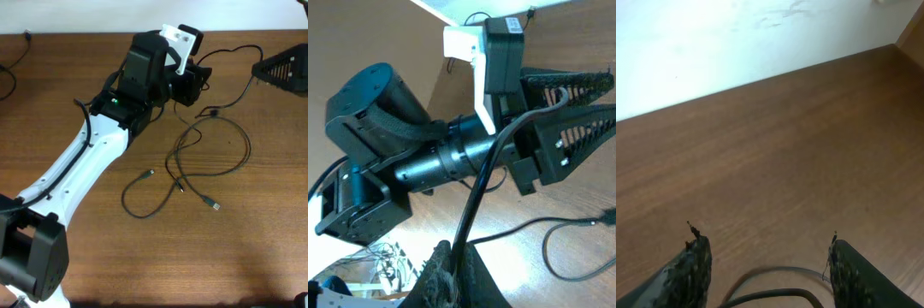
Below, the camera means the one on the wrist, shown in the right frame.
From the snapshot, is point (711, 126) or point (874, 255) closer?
point (874, 255)

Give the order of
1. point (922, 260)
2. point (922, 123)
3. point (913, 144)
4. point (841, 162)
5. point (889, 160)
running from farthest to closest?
point (922, 123), point (913, 144), point (889, 160), point (841, 162), point (922, 260)

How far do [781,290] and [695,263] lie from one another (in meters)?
0.28

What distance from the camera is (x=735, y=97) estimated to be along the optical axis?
486 millimetres

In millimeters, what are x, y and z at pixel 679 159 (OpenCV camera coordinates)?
(-125, 8, 389)

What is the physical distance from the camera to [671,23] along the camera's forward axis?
1.106 ft

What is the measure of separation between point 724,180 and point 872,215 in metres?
0.23

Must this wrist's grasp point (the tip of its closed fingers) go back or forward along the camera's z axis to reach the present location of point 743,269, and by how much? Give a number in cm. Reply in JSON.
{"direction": "forward", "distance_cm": 23.0}

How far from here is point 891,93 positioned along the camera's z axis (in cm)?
61.8

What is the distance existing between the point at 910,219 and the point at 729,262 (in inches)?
11.29

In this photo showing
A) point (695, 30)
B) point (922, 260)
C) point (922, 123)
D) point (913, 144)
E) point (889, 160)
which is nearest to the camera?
point (695, 30)

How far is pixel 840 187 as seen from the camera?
0.43 metres

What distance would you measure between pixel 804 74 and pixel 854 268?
1.785 ft

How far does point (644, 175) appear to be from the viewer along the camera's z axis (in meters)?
0.36

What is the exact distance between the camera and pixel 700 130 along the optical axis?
428mm

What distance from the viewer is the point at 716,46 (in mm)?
407

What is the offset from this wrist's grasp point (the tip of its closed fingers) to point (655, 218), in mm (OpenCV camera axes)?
(-138, 43, 239)

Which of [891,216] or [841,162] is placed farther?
[841,162]

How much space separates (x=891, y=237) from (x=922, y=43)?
569mm

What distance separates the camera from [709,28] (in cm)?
37.5

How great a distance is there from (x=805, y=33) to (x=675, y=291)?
1.695 feet

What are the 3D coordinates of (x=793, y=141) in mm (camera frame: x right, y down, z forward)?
(39, -21, 460)

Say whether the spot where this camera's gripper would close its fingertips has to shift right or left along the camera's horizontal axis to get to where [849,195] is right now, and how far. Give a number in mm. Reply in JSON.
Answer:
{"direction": "right", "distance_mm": 122}

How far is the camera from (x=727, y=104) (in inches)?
18.58

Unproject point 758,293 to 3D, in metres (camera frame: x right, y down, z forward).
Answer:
(-0.013, 0.158, 0.313)

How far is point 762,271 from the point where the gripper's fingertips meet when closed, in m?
0.26

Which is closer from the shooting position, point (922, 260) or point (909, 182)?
point (922, 260)
